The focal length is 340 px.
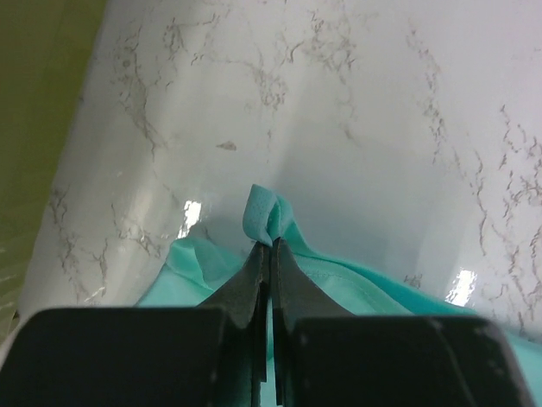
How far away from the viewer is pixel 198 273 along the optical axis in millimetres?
214

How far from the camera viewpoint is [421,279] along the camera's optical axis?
0.735 feet

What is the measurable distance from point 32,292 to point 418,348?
0.254m

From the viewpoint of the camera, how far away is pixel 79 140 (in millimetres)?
208

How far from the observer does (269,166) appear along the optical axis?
0.213m

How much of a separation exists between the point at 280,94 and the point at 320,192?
66 mm

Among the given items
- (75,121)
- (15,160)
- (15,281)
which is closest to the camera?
(15,160)

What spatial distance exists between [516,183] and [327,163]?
12.7cm

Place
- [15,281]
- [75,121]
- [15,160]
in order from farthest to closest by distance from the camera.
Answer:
[75,121] > [15,281] > [15,160]

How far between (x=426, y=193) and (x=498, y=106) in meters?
0.072

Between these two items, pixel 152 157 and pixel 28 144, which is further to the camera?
pixel 152 157

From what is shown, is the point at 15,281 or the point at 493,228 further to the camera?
the point at 493,228

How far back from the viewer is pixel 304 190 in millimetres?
216

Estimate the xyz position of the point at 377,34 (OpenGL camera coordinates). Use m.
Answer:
(0.066, 0.104, -0.207)

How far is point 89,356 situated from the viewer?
0.102 feet

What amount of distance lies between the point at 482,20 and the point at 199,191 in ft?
0.677

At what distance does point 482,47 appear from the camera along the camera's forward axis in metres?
0.210

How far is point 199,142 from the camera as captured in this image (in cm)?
21.0

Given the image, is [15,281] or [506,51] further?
[506,51]

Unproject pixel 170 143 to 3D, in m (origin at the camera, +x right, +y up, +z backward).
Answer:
(-0.062, 0.037, -0.210)

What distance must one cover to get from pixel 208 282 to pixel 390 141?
146 millimetres

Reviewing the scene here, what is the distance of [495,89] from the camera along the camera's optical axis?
213 mm

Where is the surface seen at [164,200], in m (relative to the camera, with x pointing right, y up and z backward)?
(-0.067, 0.002, -0.213)
